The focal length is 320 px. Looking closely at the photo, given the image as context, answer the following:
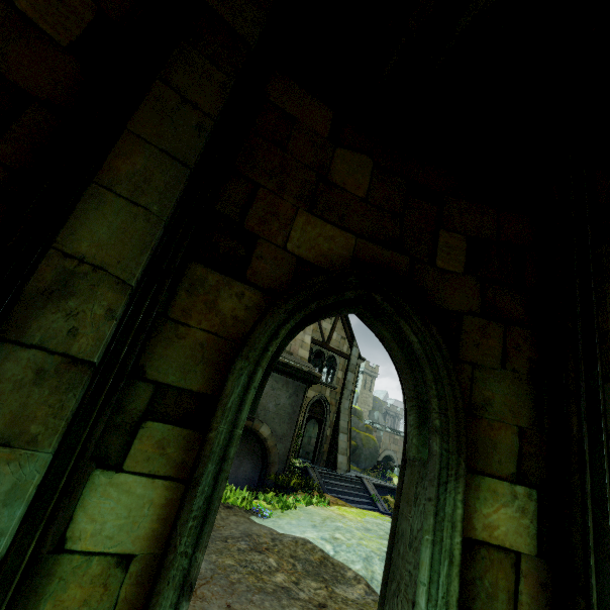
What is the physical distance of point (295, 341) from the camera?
49.3ft

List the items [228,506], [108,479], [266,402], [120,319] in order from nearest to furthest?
[120,319] → [108,479] → [228,506] → [266,402]

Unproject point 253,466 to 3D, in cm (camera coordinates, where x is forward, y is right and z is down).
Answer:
(1274, -202, 641)

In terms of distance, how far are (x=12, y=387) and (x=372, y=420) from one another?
205ft

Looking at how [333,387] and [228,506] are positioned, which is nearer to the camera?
[228,506]

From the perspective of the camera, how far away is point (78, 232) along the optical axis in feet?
4.71

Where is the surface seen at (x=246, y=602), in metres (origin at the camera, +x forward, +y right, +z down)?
(4.99, -0.91, 4.66)

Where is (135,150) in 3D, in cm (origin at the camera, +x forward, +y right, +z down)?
(164, -84, -77)

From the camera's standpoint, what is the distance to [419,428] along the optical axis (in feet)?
8.13

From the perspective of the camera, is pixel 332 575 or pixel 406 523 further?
pixel 332 575

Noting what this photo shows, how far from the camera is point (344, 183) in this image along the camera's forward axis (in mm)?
2876

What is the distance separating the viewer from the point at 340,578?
670 centimetres

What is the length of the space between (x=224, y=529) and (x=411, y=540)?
714cm

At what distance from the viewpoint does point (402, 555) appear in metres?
2.38

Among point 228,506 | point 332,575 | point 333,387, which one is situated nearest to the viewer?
point 332,575

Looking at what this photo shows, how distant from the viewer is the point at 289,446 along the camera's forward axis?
529 inches

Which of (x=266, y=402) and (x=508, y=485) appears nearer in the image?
(x=508, y=485)

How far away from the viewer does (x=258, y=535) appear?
775 cm

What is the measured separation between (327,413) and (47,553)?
710 inches

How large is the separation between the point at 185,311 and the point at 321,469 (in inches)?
719

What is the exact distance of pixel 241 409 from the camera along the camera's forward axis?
205 cm

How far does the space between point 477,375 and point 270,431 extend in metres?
11.8

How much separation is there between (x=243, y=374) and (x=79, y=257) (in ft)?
3.63
